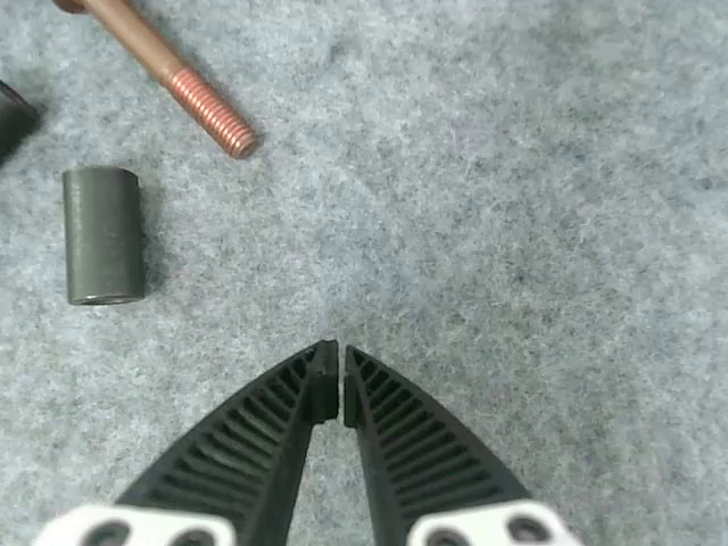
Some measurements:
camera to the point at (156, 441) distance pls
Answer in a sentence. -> From where the picture was taken, the point at (156, 441) is about 5.4 inches away.
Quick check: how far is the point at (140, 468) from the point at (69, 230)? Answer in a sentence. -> Between the point at (140, 468) and the point at (69, 230), the distance is 2.5 inches.
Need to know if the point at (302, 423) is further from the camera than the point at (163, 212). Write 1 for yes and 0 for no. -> 0
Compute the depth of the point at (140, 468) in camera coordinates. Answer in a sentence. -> From where the picture was taken, the point at (140, 468) is about 5.4 inches away.
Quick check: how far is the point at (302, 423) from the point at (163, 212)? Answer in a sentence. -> The point at (302, 423) and the point at (163, 212) sit about 3.0 inches from each other.
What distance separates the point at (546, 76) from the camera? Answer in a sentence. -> The z-distance from the camera to the point at (546, 76) is 5.7 inches.
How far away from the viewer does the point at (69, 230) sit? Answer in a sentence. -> The point at (69, 230) has a depth from the camera of 5.1 inches.
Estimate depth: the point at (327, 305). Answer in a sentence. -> Along the camera's viewing axis, the point at (327, 305) is 5.5 inches out.
